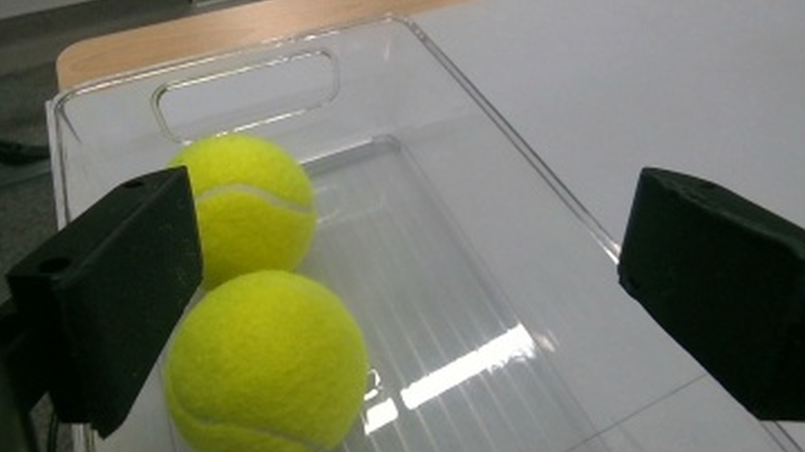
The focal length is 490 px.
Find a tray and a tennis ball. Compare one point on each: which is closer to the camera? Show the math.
Tray: at (472, 430), depth ≈ 18.7 cm
Tennis ball: at (267, 361), depth ≈ 13.8 cm
Compare the depths: 13.8 < 18.7
Closer: tennis ball
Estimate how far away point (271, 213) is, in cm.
17.6
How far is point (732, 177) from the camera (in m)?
0.272
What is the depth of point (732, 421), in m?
0.193
